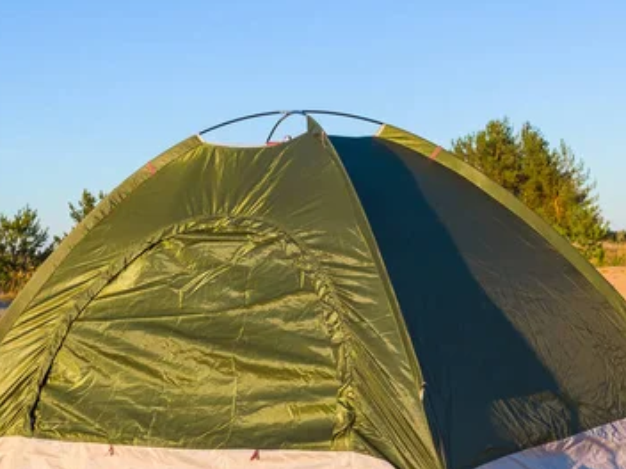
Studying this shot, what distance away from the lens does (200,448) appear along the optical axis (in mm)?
6336

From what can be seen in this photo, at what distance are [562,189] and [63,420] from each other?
33.4m

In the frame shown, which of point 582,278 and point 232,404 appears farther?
point 582,278

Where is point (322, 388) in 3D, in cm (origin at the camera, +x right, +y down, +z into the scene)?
(6, 100, 622)

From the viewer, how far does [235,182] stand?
687cm

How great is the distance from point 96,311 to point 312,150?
1.95 meters

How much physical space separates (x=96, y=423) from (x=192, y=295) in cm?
113

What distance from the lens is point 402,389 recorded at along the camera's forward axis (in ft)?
19.1

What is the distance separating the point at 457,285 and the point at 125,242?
2.40 metres

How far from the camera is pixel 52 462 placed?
263 inches

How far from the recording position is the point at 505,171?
1536 inches

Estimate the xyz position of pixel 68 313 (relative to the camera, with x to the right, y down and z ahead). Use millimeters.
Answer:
(-1794, 581, 6968)

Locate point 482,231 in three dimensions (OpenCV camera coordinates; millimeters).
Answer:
(1262, -19, 7234)

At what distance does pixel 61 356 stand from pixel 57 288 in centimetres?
51

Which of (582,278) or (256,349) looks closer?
(256,349)

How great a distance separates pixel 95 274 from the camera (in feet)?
22.8

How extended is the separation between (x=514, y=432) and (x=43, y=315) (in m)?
3.47

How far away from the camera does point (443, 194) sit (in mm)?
7264

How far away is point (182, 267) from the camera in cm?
681

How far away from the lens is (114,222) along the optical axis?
7.16m
